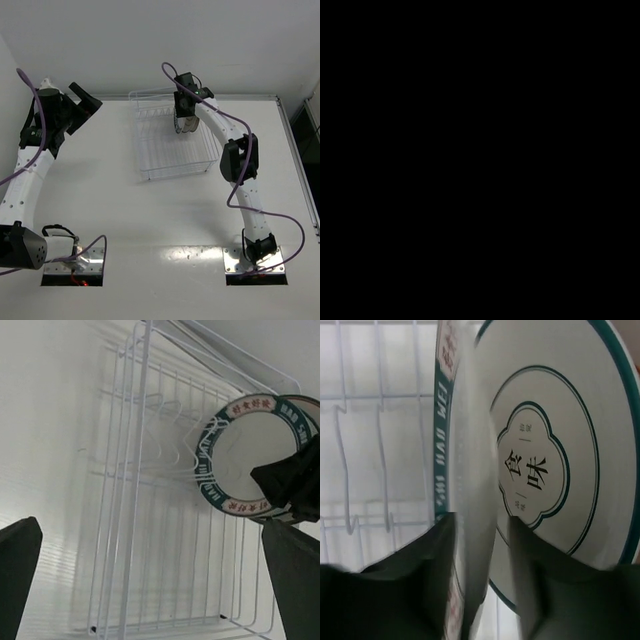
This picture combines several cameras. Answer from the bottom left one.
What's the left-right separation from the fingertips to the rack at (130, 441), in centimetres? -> Roughly 4 cm left.
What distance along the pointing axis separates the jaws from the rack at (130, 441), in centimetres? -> 29 cm in the pointing direction.
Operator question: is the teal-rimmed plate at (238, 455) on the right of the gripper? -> Yes
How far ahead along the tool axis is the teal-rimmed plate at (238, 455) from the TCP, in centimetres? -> Around 30 cm forward.
